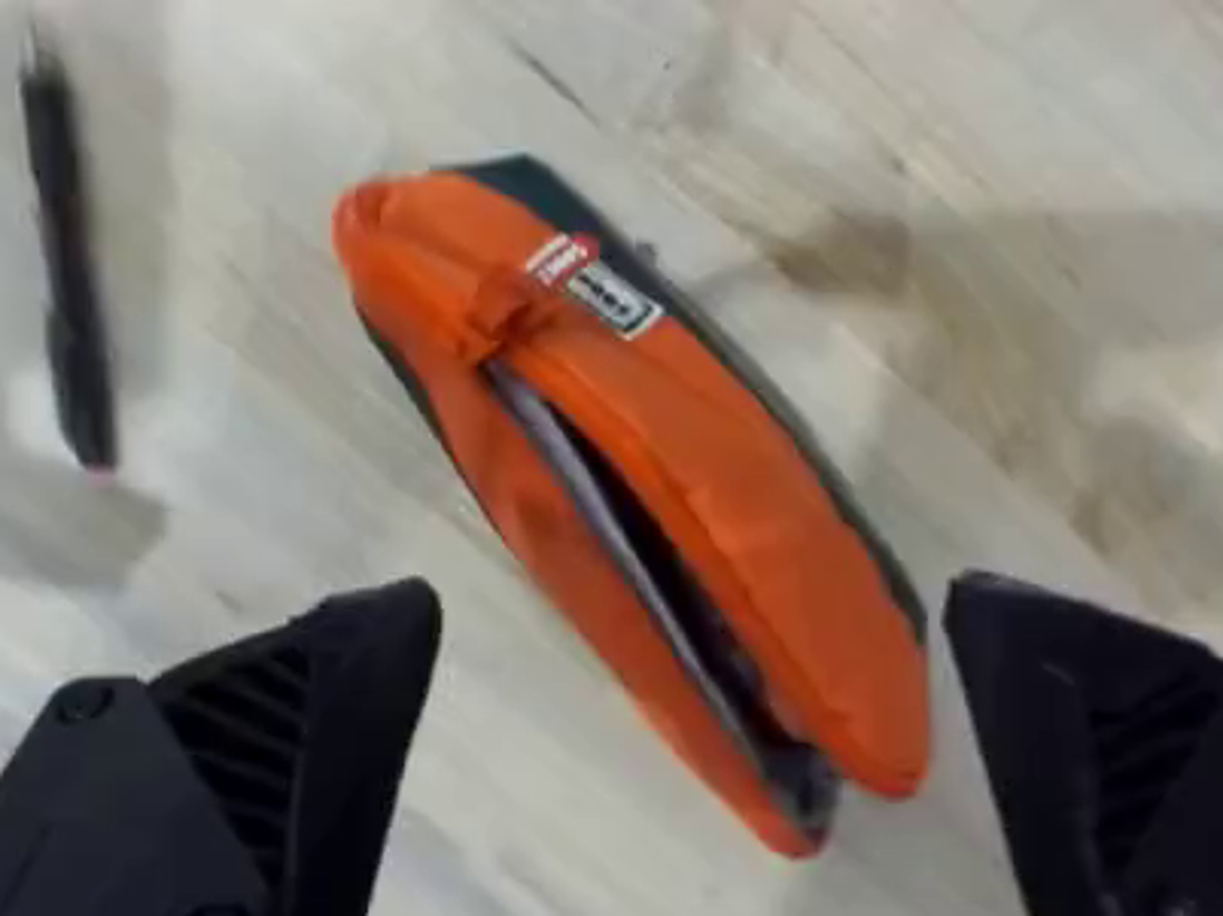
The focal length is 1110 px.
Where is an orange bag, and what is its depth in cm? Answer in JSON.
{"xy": [655, 485], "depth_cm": 27.2}
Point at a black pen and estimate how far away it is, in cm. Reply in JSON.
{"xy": [74, 321], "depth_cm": 36.9}
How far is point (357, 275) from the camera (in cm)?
28.5
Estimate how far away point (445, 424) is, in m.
0.323
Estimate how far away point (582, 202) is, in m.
0.348
